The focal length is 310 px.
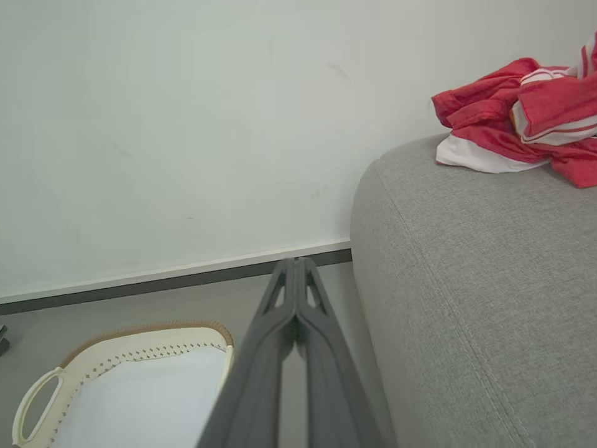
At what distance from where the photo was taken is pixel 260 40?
19.95 inches

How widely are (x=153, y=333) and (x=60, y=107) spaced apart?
0.44 metres

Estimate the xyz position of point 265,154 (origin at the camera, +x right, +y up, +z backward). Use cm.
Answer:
(-6.6, 13.7, -61.2)

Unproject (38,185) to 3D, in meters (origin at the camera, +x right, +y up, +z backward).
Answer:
(-0.548, 0.083, -0.629)

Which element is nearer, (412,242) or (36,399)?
(412,242)

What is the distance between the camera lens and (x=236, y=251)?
747mm

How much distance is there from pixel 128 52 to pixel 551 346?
2.148ft

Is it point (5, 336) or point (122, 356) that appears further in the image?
point (5, 336)

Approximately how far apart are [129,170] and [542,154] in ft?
2.19

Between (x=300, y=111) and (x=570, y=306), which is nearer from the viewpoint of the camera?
(x=570, y=306)

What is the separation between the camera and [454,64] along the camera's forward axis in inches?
20.96

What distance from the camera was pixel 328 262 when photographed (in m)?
0.76

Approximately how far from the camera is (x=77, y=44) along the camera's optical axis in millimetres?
499

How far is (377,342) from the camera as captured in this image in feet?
1.21

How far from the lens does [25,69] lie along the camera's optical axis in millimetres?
513

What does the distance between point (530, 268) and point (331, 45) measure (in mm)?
455

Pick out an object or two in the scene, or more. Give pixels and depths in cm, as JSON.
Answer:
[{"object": "seat", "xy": [524, 299], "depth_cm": 20.4}, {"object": "clothing", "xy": [561, 117], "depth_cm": 25.1}]

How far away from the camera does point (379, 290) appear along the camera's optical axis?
1.117ft
